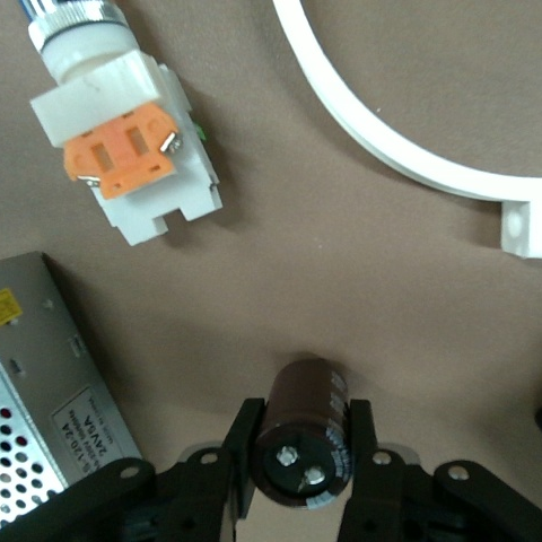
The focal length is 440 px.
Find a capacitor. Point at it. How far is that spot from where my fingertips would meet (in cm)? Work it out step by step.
Where the fingertips would meet: at (305, 441), depth ~ 16.4 cm
Capacitor: at (303, 436), depth ~ 12.4 cm
Forward = object depth - fingertip depth = 12.4 - 16.4 = -4.0 cm
Right of the fingertips ~ 0.2 cm
Down from the fingertips ~ -1.7 cm
Straight-line distance = sqrt(forward**2 + right**2 + down**2) = sqrt((-4.0)**2 + 0.2**2 + (-1.7)**2) = 4.4 cm
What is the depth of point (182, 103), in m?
0.137
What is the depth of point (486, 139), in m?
0.149
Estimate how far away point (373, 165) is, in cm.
15.2
